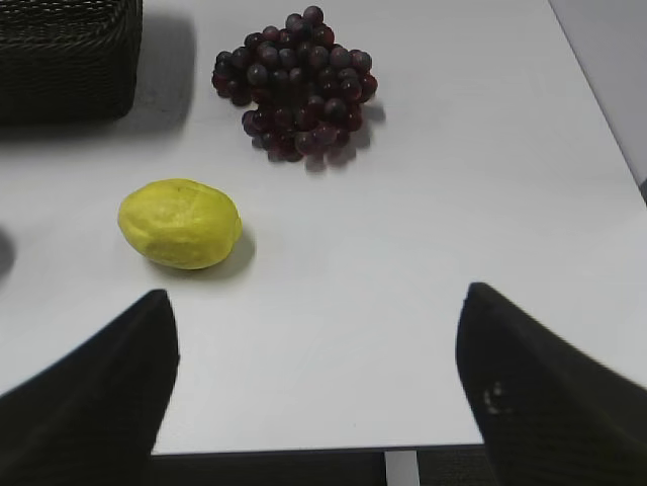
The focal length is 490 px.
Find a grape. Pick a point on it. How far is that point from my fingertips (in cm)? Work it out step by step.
Where the fingertips would meet: at (320, 328), depth ≈ 12.1 cm
Grape: at (299, 85), depth ≈ 43.2 cm
Forward = object depth - fingertip depth = 43.2 - 12.1 = 31.1 cm
Right of the fingertips ≈ -2.1 cm
Down from the fingertips ≈ -14.6 cm
Distance = √(forward² + right² + down²) = √(31.1² + (-2.1)² + (-14.6)²) = 34.4 cm
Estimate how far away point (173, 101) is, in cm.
47.6
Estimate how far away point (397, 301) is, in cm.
34.9
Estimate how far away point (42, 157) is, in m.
0.43
